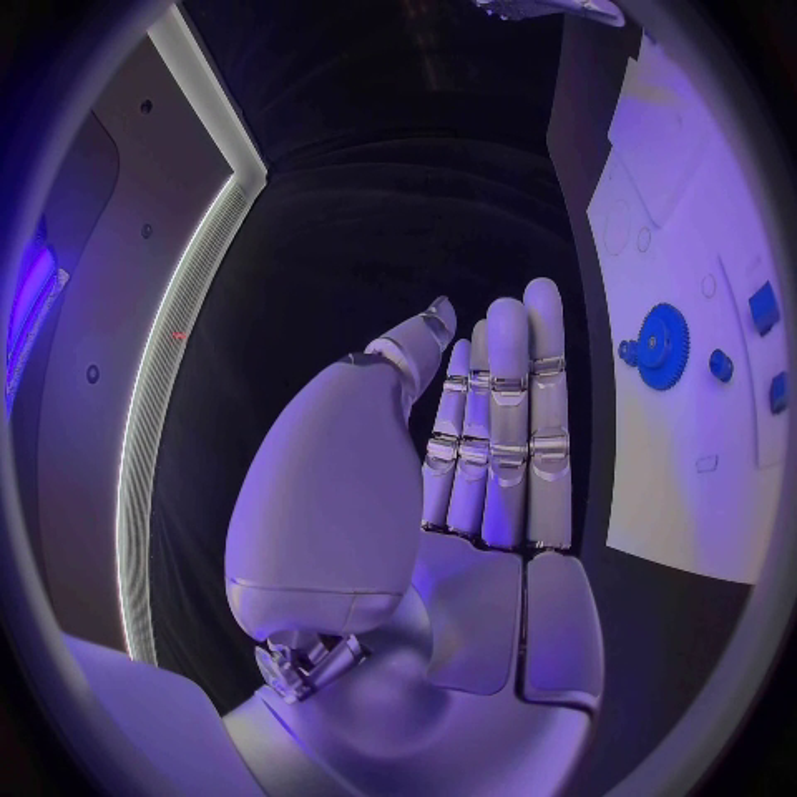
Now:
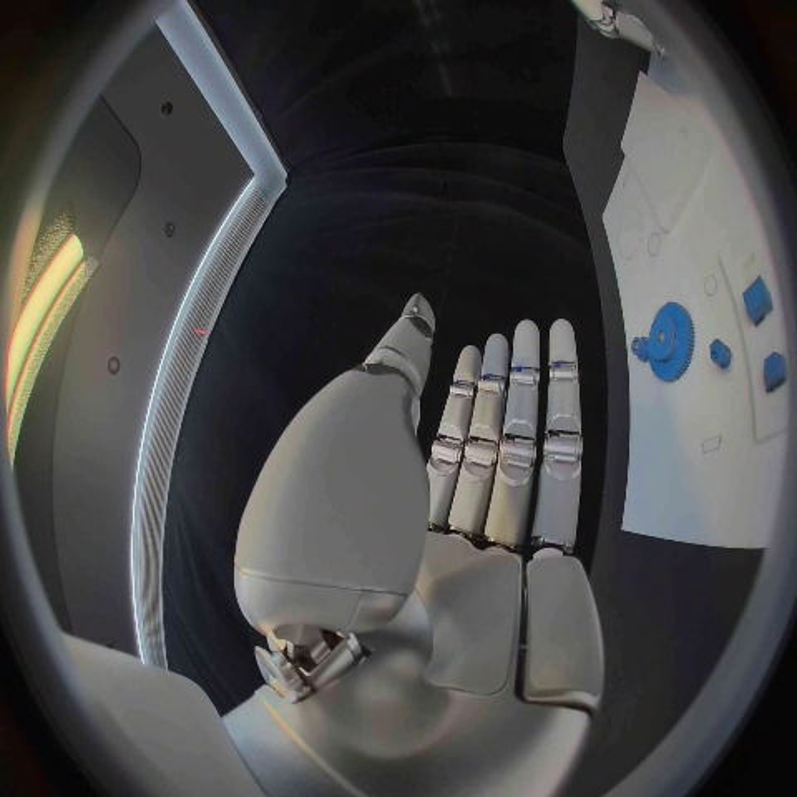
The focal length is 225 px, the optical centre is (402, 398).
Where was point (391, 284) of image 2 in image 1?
[369, 283]
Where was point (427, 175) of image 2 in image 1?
[408, 170]
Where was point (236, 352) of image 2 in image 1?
[215, 356]
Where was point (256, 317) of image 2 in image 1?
[234, 319]
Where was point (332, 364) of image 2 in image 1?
[311, 364]
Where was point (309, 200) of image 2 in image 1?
[289, 197]
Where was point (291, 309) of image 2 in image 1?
[269, 310]
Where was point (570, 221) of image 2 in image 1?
[553, 217]
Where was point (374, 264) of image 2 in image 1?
[352, 263]
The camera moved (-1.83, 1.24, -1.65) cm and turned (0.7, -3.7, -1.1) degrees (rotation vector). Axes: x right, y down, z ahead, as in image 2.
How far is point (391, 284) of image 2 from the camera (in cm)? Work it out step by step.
In image 1: (369, 283)
Lens distortion: too large to triangulate
Depth ≈ 70.9 cm
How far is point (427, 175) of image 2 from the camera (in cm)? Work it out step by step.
In image 1: (408, 170)
Lens distortion: small
Without the rotation = (408, 170) rotated by (-0.7, 3.7, 1.1) degrees = (427, 175)
Disparity in x = 427 - 427 = 0 px, too small to triangulate
Depth ≈ 82.7 cm
